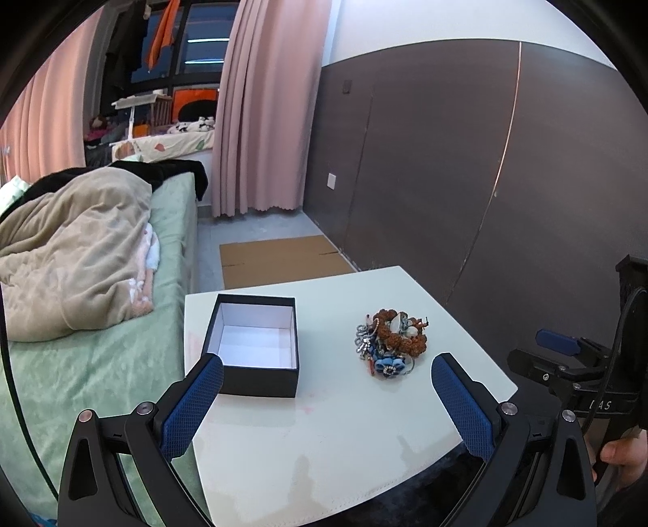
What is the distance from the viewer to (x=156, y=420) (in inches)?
2.20

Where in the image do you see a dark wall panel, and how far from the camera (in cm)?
[466,182], 67.0 cm

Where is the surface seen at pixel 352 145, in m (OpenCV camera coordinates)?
(0.144, -0.740, 1.206)

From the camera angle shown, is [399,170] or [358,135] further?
[358,135]

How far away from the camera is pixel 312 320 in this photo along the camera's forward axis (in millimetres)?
381

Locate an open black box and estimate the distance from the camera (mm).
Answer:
(254, 345), 322 mm

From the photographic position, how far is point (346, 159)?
1.284 m

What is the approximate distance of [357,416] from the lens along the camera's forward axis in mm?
259

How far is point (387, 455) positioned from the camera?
0.218m

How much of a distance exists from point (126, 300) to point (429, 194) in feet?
3.085

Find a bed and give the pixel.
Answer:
[101, 324]

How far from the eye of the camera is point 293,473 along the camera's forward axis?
0.631 ft

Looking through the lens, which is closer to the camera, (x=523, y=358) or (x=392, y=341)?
(x=523, y=358)

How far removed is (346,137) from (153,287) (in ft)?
4.194

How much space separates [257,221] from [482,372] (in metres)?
1.683

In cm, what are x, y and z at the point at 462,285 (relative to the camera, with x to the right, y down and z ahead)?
(46.3, 1.2, 75.5)

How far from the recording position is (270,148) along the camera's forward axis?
1.498 m

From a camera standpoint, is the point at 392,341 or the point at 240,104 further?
the point at 240,104

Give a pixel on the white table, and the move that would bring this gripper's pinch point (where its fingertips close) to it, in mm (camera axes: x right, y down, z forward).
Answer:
(324, 425), offset (-2, 125, 114)

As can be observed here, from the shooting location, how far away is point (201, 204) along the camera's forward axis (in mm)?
1549

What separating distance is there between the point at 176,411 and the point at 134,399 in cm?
25.1
